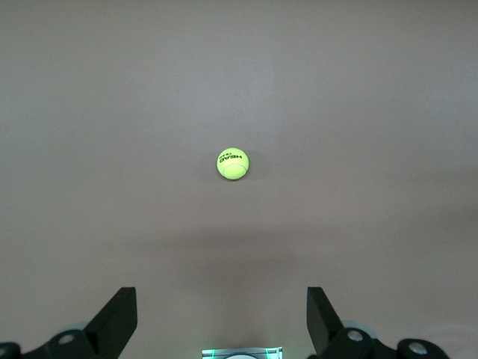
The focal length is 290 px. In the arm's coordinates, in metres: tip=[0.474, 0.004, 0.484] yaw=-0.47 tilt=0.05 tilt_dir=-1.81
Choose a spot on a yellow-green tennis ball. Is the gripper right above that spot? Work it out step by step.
Yellow-green tennis ball: at (233, 161)
Spot straight below the gripper: (234, 181)
Gap right in the image ≈ -0.001 m
Gap up in the image ≈ 0.046 m
Image right, in the arm's axes = (cos(yaw), sin(yaw)) = (cos(-0.47), sin(-0.47)) = (0.892, -0.453)
Image up, in the arm's axes = (-sin(yaw), cos(yaw)) = (0.453, 0.892)
Move = gap right × image right + gap up × image up = -0.001 × (0.892, -0.453) + 0.046 × (0.453, 0.892) = (0.020, 0.041) m
Goal = tip + move = (0.474, 0.004) + (0.020, 0.041) = (0.494, 0.045) m
Length of the move = √(0.020² + 0.041²) = 0.046 m
Lined up (within 0.02 m)? 0.046 ≥ 0.02, so no
